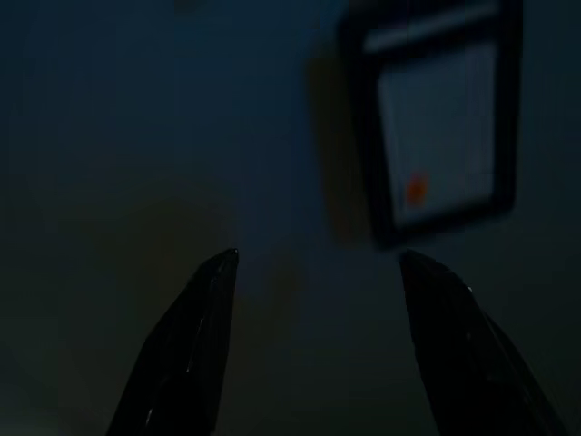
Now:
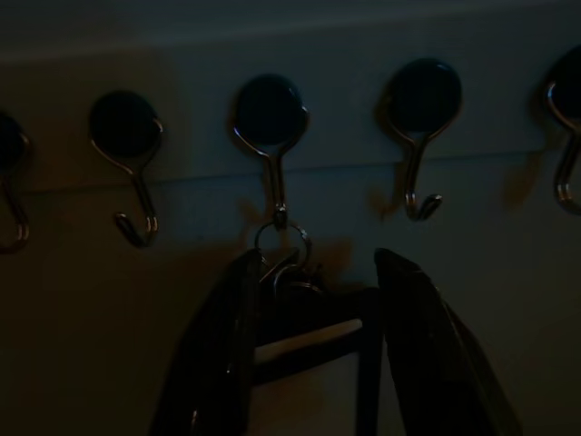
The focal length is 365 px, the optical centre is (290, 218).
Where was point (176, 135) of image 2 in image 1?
out of view
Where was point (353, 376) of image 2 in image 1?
[491, 62]
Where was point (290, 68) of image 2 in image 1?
out of view
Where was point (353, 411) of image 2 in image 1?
[492, 110]
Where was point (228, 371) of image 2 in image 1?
on the gripper
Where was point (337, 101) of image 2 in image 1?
out of view
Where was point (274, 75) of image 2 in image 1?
out of view
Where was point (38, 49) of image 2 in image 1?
out of view
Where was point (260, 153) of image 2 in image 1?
out of view
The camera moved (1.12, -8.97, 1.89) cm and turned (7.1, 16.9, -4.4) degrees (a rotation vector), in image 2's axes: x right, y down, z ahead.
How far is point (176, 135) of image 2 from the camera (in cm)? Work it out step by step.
In image 1: out of view, so can't triangulate
Estimated depth ≈ 10.9 cm
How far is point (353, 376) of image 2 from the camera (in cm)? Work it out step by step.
In image 1: (491, 62)
Lens distortion: small
Without the rotation = (491, 62) rotated by (-7.1, -16.9, 4.4) degrees = (370, 136)
Disparity in y = 136 − 376 = -240 px
Pixels from centre = 136 − 218 = -82 px
Depth = (focal length × move down − pixels from centre × move ahead) ÷ disparity = (365 × (-8.97) − (-82) × 1.89) ÷ (-240) = (-3274.05 − (-154.98)) ÷ (-240) = -3119.07 ÷ (-240) = 13.0 cm
